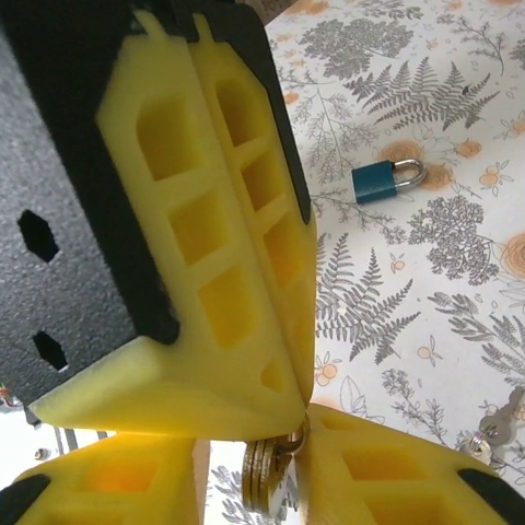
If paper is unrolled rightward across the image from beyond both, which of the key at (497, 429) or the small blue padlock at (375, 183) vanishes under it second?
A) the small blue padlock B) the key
B
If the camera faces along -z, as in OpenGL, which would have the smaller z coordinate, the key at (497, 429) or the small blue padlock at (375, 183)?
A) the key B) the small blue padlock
B
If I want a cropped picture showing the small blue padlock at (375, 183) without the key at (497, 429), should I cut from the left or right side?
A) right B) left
A
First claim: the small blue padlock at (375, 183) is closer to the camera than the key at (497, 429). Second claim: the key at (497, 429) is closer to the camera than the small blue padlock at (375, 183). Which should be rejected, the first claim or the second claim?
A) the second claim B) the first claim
B
